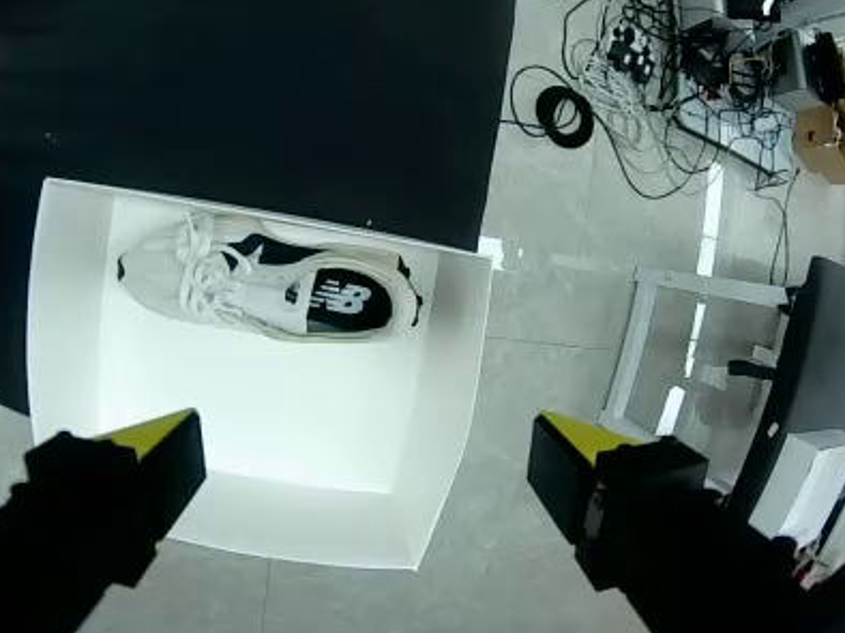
**Question:** Assuming x increases rightward, does the black-and-white sneaker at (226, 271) have a larger x-coordinate than the image's centre pixel?
**Answer:** No

**Question:** For a grab at the centre of this view, which way should the robot correct to get the black-and-white sneaker, right or left?
**Answer:** Left

